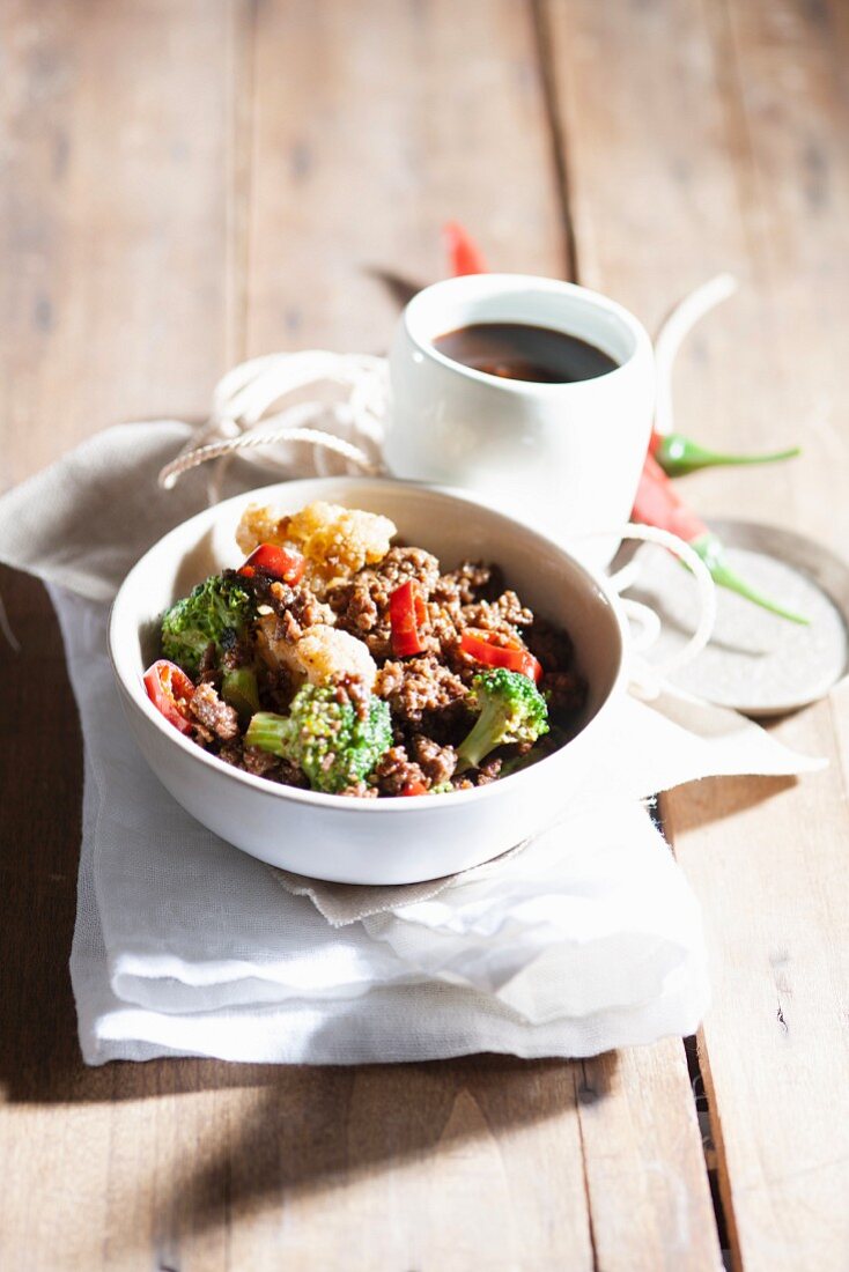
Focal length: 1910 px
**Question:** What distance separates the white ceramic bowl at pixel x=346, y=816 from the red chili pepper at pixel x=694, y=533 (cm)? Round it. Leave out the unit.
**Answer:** 24

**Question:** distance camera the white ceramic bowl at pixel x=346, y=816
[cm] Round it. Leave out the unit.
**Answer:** 53

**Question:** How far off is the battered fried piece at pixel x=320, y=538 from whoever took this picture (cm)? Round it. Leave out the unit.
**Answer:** 59

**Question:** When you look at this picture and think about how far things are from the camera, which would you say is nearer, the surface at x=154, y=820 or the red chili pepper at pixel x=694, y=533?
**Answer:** surface at x=154, y=820

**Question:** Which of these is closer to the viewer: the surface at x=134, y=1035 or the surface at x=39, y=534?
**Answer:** surface at x=134, y=1035

